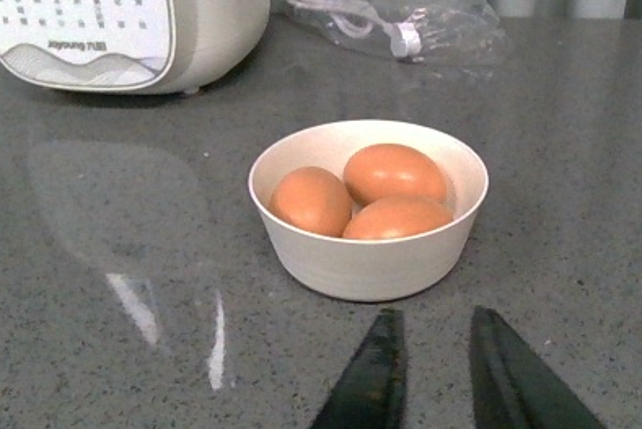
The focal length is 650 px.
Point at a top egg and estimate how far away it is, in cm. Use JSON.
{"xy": [385, 168], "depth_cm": 34.5}
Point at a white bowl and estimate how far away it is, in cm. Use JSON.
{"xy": [344, 269], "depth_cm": 28.9}
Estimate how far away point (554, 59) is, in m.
0.602
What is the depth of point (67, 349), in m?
0.284
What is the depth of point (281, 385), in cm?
26.7
